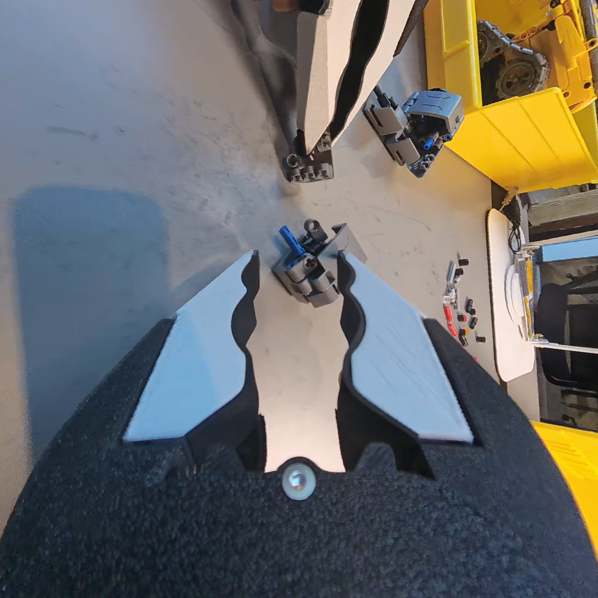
### Please tell me whether pixel x=122, y=356 or pixel x=224, y=43 is farther from the camera.
That would be pixel x=224, y=43.

### Please tell me whether pixel x=527, y=206 or pixel x=233, y=272 is farther from the camera.
That would be pixel x=527, y=206.

### Please tell me whether pixel x=275, y=169 or pixel x=50, y=466 is farther from the camera.
That would be pixel x=275, y=169.

### How far away from the viewer does pixel x=563, y=183 sit?
It's about 16.1 inches away.

### What is the Euclidean distance between pixel x=233, y=272 and pixel x=527, y=206?
Somewhere around 24.2 inches.

